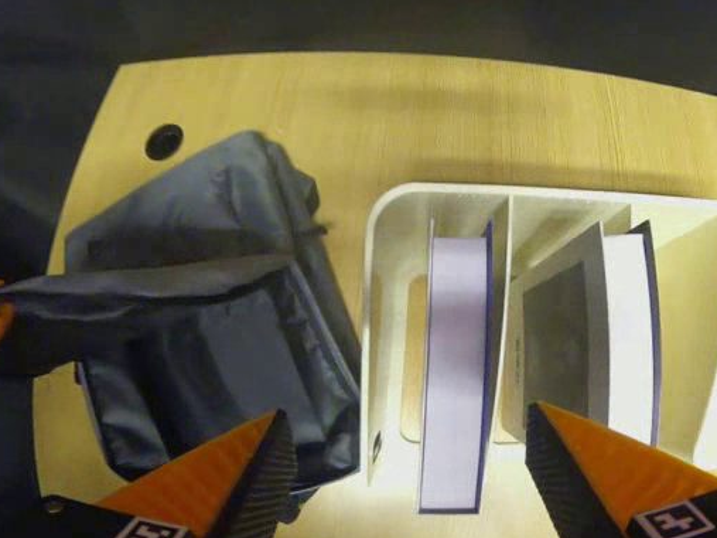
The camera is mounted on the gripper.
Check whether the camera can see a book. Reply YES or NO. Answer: YES
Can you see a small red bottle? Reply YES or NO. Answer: NO
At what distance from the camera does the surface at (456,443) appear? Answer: 0.199 m
